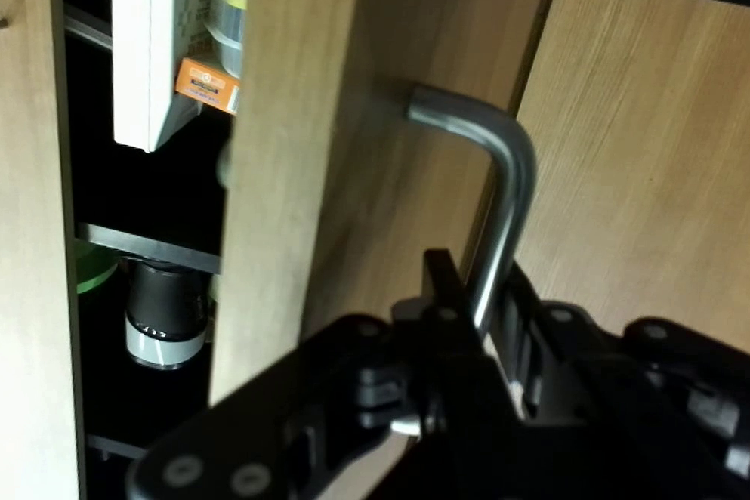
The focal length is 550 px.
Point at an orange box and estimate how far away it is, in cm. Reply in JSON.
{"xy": [208, 85], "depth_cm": 60.9}
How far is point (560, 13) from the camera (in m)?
0.475
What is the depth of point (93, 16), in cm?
59.4
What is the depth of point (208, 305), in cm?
74.9
